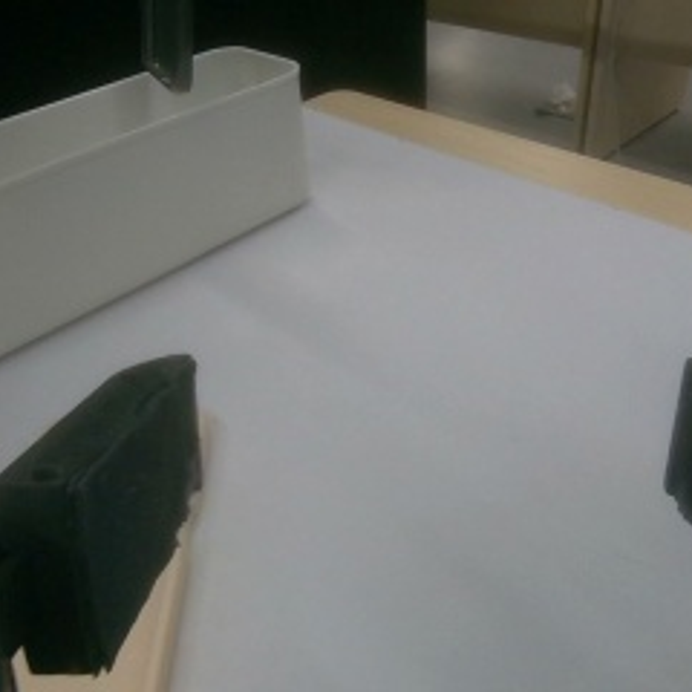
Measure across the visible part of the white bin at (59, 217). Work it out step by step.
Real span ≈ 13.1 cm
Edges: (30, 109), (129, 288)
Span in pixels = √((129 - 30)² + (288 - 109)²) = 205 px
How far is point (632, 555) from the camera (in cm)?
23.4
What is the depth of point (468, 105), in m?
2.333
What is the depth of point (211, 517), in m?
0.264
